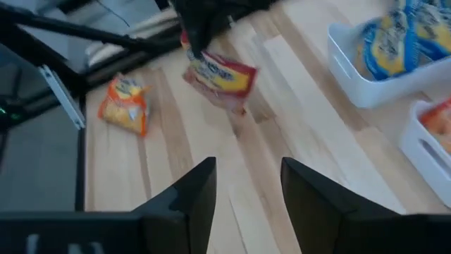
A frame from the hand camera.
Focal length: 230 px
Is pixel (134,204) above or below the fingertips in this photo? Below.
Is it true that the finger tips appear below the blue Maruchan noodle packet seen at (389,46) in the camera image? Yes.
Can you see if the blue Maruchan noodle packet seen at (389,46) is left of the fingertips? No.
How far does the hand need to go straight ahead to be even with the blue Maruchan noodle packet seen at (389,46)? About 24.6 cm.
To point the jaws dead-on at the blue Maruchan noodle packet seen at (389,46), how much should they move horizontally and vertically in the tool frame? Right: 21.7 cm and up: 5.2 cm.
